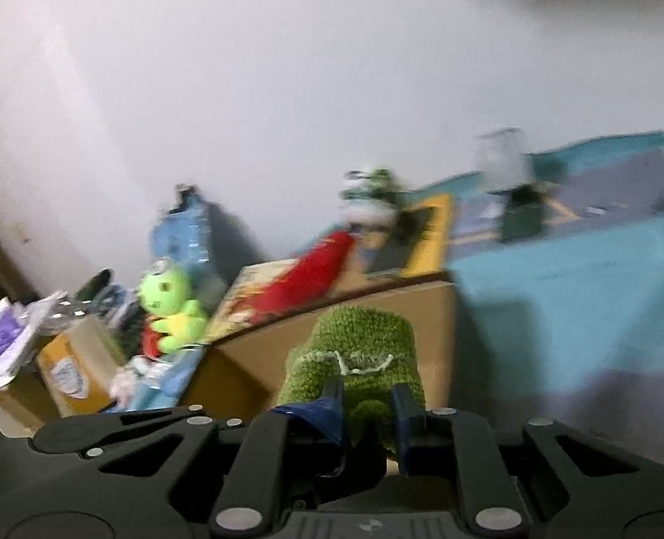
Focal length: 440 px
Query: Estimate the camera's range to the red plush near (312, 281). Tell me briefly.
Result: Maybe 0.705 m.
Query: Quick one: the green plush near (171, 305) nearer the lens than point (546, 311)? Answer yes or no.
Result: no
Query: Camera distance of point (182, 354)? Tell me briefly.
Result: About 0.808 m from the camera.
Query: Of point (254, 123) and point (659, 515), which lies nearer to the camera? Tell me briefly.
Result: Point (659, 515) is nearer.
Query: Checking: how far is point (64, 357) from my camera right now? Tell me briefly.
Result: I'd say 0.835 m.
Query: distance from the red plush near (312, 281) to the green plush near (171, 305)? Tell me briefly.
Result: Straight line: 0.310 m.
Query: What depth would a depth sensor at the camera report for point (181, 225)? Tell me briefly.
Result: Around 0.928 m.
Query: Along the viewing direction, how far away is point (109, 64)? Tell me briefly.
Result: Point (109, 64) sits about 0.819 m away.
